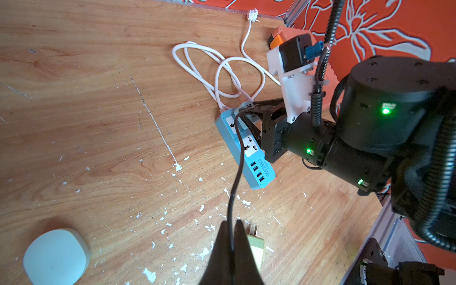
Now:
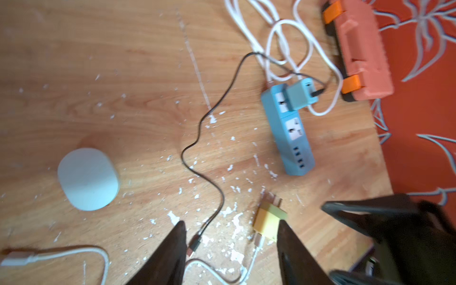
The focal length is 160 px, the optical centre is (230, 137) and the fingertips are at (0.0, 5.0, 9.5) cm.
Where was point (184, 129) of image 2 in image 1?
[151, 183]
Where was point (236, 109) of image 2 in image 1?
[200, 151]
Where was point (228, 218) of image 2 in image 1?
[206, 260]
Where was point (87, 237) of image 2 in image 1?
out of view
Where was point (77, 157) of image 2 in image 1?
[43, 242]
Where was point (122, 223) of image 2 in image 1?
out of view
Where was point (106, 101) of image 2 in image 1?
[70, 177]
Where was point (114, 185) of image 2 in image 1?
[82, 259]
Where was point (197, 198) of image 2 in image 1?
[172, 247]
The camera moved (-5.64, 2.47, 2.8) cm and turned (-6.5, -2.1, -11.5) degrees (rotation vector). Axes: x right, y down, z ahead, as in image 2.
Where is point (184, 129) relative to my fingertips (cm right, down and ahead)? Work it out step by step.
Match in image 1: (151, 183)
Lens distortion: small
Without the rotation = (151, 183) rotated by (6.5, 2.1, 11.5) degrees = (154, 148)
Shift in x = 154 - 184 = -30 px
Pixels from centre = 154 - 230 = -76 px
Depth = (focal length * move right - pixels from centre * move ahead) / shift = (160 * (-5.64) - (-76) * 2.8) / (-30) = (-902.4 - (-212.8)) / (-30) = -689.6 / (-30) = 23.0 cm
Right of the camera = (x - centre x) * depth / focal length = (184 - 230) * 23.0 / 160 = -6.6 cm
Down from the camera = (y - centre y) * depth / focal length = (129 - 137) * 23.0 / 160 = -1.1 cm
Offset = (right, down, depth) - fingertips = (-6.6, -1.1, 23.0) - (0.0, 5.0, 9.5) = (-6.6, -6.1, 13.5) cm
Between the fingers? no
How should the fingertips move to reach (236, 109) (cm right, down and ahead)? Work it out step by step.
Match in image 1: (200, 151)
Lens distortion: small
Without the rotation = (200, 151) rotated by (6.5, 2.1, 11.5) degrees = (206, 127)
Shift in x = 206 - 236 = -30 px
Pixels from centre = 206 - 230 = -24 px
Depth = (focal length * move right - pixels from centre * move ahead) / shift = (160 * (-5.64) - (-24) * 2.8) / (-30) = (-902.4 - (-67.2)) / (-30) = -835.2 / (-30) = 27.8 cm
Right of the camera: about 1.0 cm
Down from the camera: about -4.6 cm
Offset = (right, down, depth) - fingertips = (1.0, -4.6, 27.8) - (0.0, 5.0, 9.5) = (1.0, -9.6, 18.3) cm
Between the fingers? no
